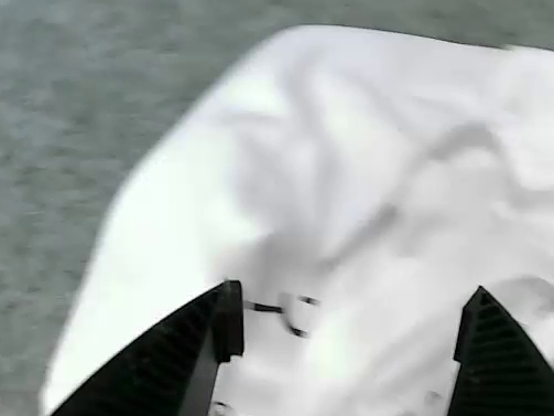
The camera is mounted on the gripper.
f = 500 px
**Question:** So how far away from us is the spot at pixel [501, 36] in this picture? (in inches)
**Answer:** 8.4 inches.

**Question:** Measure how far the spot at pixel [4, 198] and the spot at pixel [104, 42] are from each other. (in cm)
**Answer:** 6.9 centimeters.

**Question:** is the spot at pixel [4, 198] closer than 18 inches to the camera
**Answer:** Yes.

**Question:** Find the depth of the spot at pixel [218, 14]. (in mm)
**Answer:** 197 millimeters.

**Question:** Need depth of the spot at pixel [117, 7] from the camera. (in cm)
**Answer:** 19.0 centimeters.

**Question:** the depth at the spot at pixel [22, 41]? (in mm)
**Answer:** 183 millimeters.

